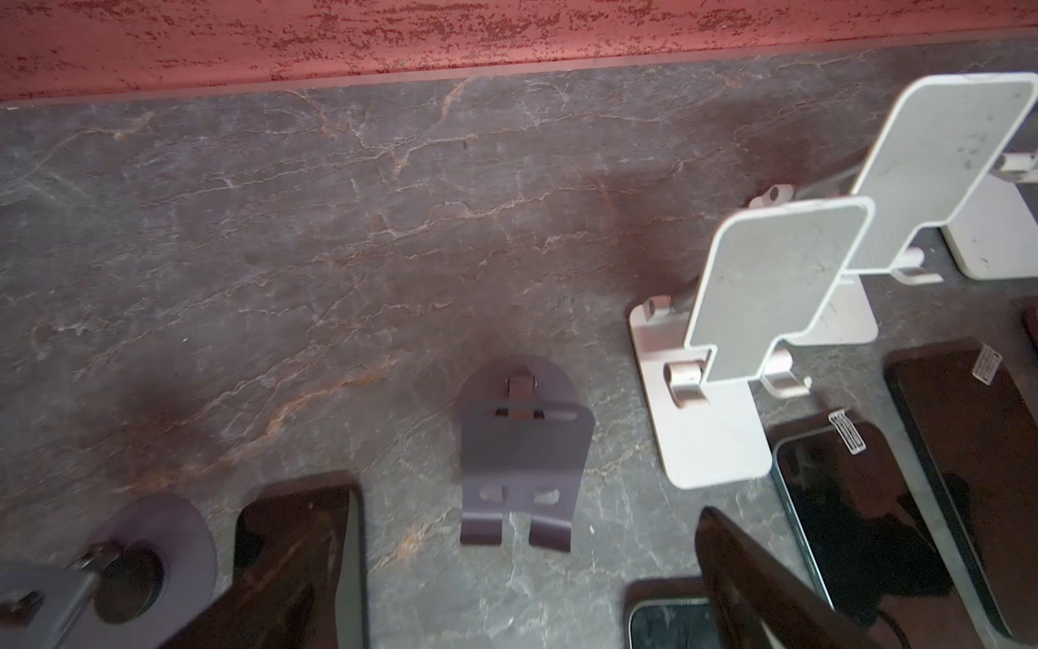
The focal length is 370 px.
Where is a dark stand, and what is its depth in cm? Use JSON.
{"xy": [525, 461], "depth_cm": 17.3}
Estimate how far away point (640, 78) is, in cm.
32.9
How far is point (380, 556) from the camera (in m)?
0.213
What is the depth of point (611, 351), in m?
0.251
